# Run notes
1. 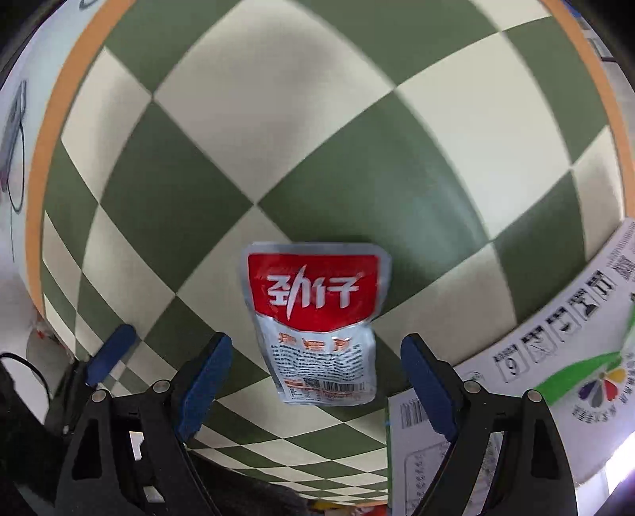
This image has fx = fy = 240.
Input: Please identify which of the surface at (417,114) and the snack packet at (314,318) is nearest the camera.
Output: The surface at (417,114).
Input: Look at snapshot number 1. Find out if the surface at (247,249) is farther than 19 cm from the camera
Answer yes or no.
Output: No.
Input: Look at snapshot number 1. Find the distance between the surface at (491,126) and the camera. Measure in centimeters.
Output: 7.5 cm.
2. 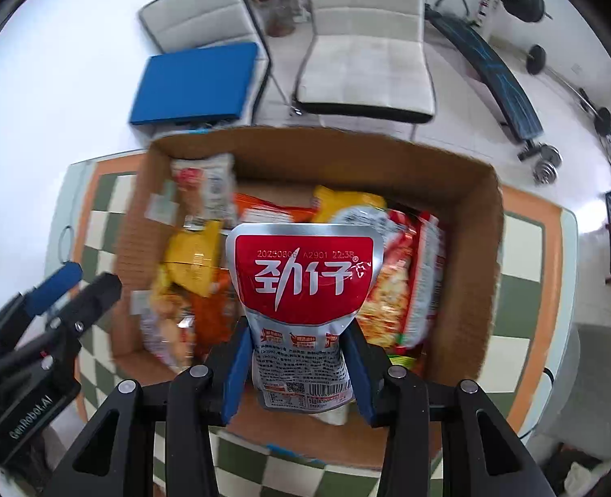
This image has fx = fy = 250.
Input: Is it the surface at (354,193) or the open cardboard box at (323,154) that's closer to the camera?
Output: The open cardboard box at (323,154).
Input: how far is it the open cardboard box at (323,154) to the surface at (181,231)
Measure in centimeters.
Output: 20.1 cm.
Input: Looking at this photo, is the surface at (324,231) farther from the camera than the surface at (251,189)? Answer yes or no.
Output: No.
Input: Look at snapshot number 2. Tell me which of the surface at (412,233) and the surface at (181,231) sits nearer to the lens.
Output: The surface at (412,233).
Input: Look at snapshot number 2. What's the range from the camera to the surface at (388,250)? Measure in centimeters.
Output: 23.4 cm.
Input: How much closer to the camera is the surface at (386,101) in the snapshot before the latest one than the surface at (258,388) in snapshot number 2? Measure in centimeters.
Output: 3.4 cm.
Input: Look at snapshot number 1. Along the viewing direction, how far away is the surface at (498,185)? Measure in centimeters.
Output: 8.7 cm.
